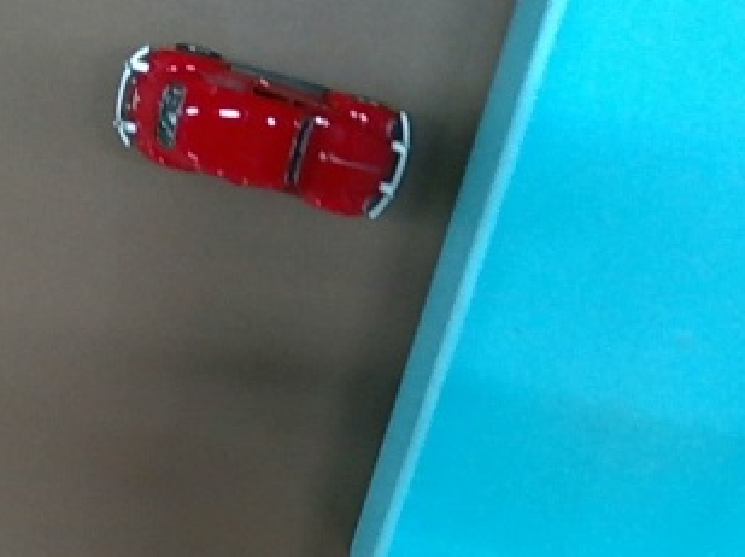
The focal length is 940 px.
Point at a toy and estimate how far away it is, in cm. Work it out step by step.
Pixel: (261, 133)
Opposite edges: (119, 89), (403, 175)
Size in the image = √((403 − 119)² + (175 − 89)²) = 297 px
Actual size ≈ 11.8 cm
Depth = focal length × actual size ÷ size in the image = 940 × 11.8 ÷ 297 = 37.3 cm
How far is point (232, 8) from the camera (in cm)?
36.9
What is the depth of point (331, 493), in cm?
45.5
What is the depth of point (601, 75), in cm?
36.7
